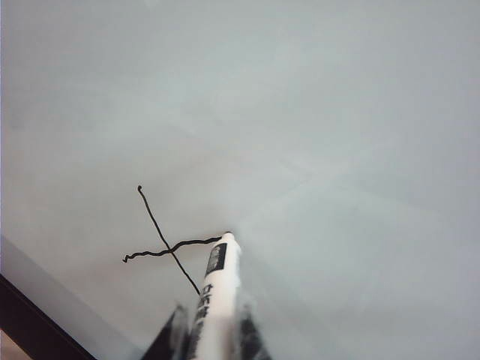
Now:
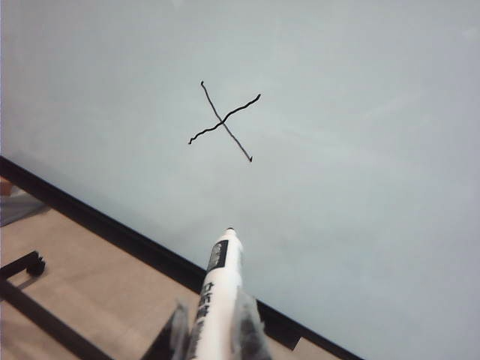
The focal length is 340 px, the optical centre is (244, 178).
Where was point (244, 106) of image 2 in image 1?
[204, 241]
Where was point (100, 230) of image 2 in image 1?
[22, 326]
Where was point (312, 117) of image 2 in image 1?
[314, 295]
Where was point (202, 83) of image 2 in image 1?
[140, 189]
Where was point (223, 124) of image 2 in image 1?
[173, 253]
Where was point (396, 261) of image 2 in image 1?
out of view
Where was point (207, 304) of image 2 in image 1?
on the gripper
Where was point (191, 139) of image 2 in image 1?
[127, 257]
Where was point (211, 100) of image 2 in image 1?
[153, 216]
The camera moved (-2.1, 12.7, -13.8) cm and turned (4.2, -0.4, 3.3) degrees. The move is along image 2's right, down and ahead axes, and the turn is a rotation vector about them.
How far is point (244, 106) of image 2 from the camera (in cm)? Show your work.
Same point in image 1: (204, 241)
Lens distortion: small
Without the rotation = (204, 241) rotated by (-4.2, 0.4, -3.3) degrees = (210, 269)
Shift in y = 269 - 106 = 163 px
Pixels from centre = 269 - 178 = 91 px
Depth = (focal length * move down - pixels from centre * move ahead) / shift = (340 * 12.7 - 91 * (-13.8)) / 163 = (4318 - (-1255.8)) / 163 = 5573.8 / 163 = 34.2 cm
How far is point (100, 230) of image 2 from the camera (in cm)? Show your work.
Same point in image 1: (22, 326)
Lens distortion: small
Without the rotation = (22, 326) rotated by (-4.2, 0.4, -3.3) degrees = (27, 369)
Shift in y = 369 - 230 = 139 px
Pixels from centre = 369 - 178 = 191 px
Depth = (focal length * move down - pixels from centre * move ahead) / shift = (340 * 12.7 - 191 * (-13.8)) / 139 = (4318 - (-2635.8)) / 139 = 6953.8 / 139 = 50.0 cm
